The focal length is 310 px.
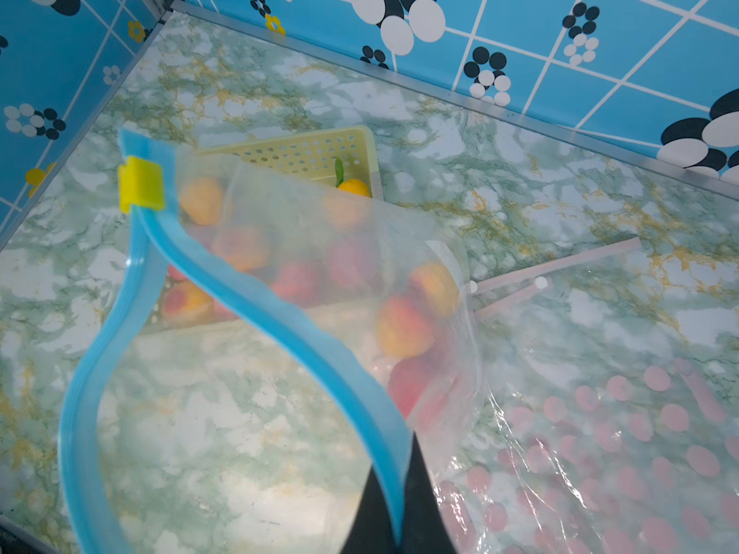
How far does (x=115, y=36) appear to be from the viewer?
1.812 feet

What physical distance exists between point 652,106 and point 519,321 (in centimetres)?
32.8

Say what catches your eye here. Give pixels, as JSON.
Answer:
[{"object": "zip-top bag", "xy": [310, 249]}, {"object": "yellow slider", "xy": [141, 184]}]

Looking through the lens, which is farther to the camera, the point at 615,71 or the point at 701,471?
the point at 615,71

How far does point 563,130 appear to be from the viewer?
1.520 ft

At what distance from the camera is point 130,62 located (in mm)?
573

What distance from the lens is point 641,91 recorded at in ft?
1.261

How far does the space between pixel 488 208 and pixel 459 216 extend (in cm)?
4.2

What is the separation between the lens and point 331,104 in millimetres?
494

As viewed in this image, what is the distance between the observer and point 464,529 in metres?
0.343

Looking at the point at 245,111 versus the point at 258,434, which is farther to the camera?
the point at 245,111

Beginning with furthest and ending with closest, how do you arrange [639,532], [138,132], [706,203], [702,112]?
[138,132] > [706,203] > [702,112] > [639,532]

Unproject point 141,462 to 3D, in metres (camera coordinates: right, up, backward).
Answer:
(-0.267, -0.204, -0.385)

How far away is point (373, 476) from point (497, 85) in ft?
1.788

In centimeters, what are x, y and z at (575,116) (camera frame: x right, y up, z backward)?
(31.5, 22.9, -45.3)

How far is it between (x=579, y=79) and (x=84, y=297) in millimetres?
729

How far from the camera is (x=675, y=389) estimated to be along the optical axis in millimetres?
359

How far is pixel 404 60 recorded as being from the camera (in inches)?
19.60
